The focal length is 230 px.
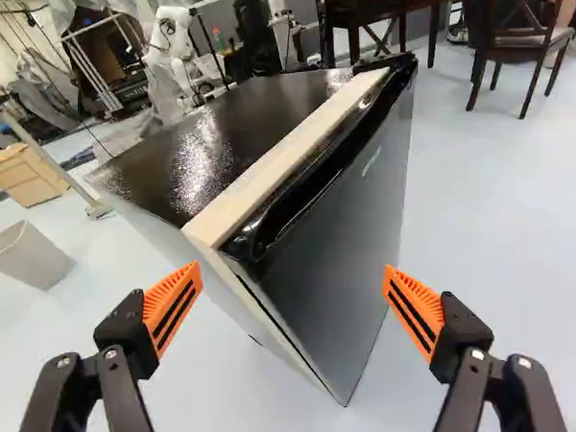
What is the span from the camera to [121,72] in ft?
15.227

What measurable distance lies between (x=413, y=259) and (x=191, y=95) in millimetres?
2320

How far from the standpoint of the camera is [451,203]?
114.0cm

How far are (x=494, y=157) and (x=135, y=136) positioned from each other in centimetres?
412.2

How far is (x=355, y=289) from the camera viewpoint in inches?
17.02

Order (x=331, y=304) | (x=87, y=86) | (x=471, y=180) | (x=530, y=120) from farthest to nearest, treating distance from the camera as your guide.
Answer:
(x=87, y=86) > (x=530, y=120) > (x=471, y=180) > (x=331, y=304)

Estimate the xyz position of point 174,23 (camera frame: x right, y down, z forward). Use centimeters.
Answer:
(-93.8, -159.0, 190.9)

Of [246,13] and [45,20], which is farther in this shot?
[45,20]

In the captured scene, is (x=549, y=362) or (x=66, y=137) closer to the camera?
(x=549, y=362)

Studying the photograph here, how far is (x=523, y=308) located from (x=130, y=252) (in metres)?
2.064

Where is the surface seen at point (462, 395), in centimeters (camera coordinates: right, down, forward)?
(6.8, 7.0, 8.4)

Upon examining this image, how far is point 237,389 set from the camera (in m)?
0.816

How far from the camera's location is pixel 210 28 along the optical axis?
2.607m

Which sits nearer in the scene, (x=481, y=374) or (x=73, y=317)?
(x=481, y=374)

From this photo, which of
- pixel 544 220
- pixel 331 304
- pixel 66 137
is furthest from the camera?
pixel 66 137

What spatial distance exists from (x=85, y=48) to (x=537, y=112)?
6.140 meters

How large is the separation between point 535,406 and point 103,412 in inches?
53.24

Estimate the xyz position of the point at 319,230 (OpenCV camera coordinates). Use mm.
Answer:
(35, 17, 253)

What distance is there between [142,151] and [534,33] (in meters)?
2.156

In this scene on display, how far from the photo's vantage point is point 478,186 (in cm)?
116.7

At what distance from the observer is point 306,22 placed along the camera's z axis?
2797mm

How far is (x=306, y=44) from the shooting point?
9.008 ft

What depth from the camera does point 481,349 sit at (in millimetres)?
105
